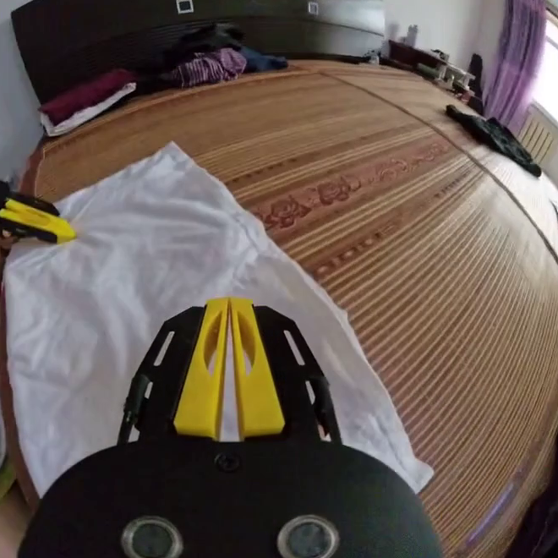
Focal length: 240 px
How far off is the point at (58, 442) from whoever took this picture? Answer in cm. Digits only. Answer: 20.5
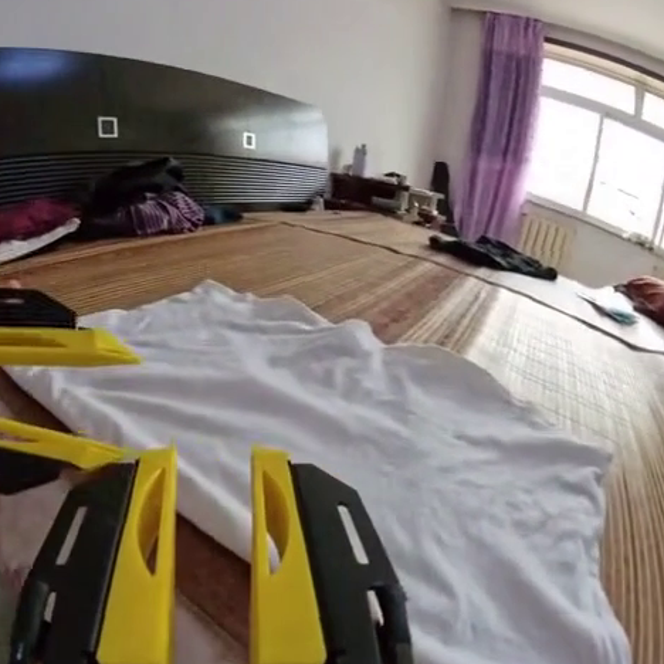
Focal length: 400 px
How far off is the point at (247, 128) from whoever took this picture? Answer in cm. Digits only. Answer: 227.9
